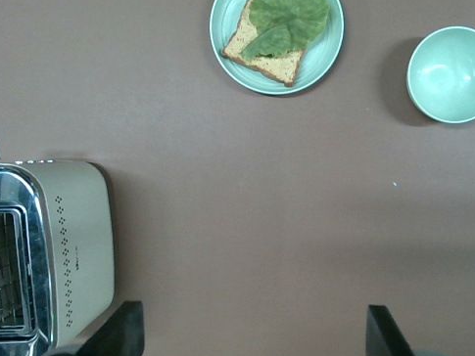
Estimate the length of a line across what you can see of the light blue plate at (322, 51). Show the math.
True size ≈ 19.9 cm
Opposite edges: (210, 26), (343, 26)
Size in pixels = 343 − 210 = 133 px
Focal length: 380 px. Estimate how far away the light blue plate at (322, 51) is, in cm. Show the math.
Distance from the camera = focal length × true size / size in pixels = 380 × 19.9 / 133 = 56.9 cm
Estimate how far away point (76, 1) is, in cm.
58.5
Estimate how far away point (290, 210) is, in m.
0.603
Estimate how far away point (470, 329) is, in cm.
61.1
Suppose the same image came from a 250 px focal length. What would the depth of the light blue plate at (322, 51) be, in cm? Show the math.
Distance from the camera = focal length × true size / size in pixels = 250 × 19.9 / 133 = 37.4 cm
